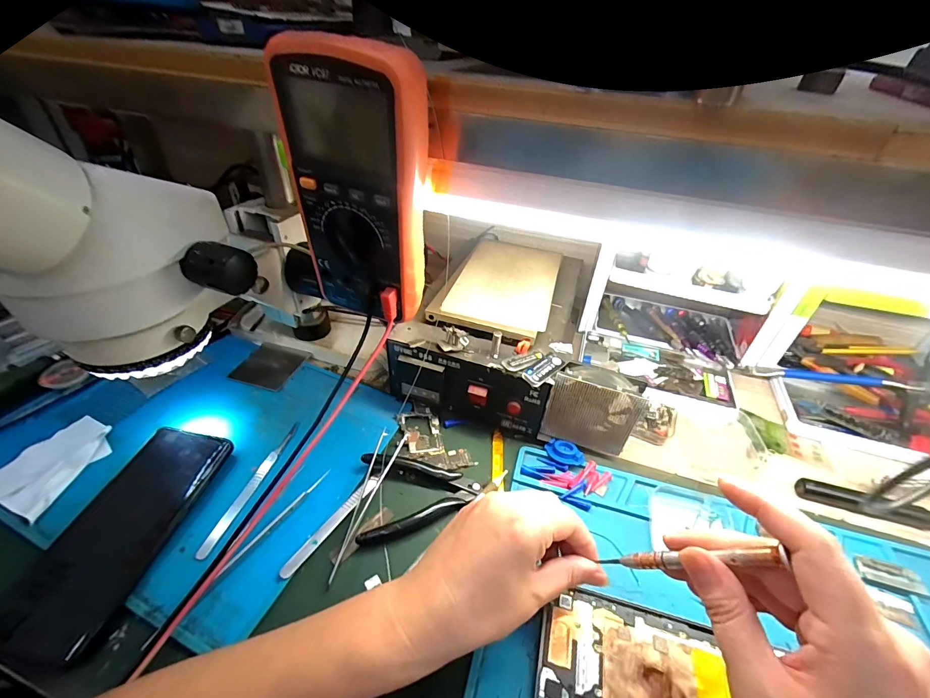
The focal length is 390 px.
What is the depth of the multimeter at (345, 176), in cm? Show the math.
Endpoints: (344, 35), (357, 311)
True size ≈ 18.7 cm
Apparent size = √((357 - 344)² + (311 - 35)²) = 276 px
Depth = focal length × true size / apparent size = 390 × 18.7 / 276 = 26.4 cm
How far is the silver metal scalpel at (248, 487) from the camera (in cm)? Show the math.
Endpoints: (297, 423), (197, 560)
True size ≈ 14.9 cm
Apparent size = √((297 - 197)² + (560 - 423)²) = 170 px
Depth = focal length × true size / apparent size = 390 × 14.9 / 170 = 34.2 cm
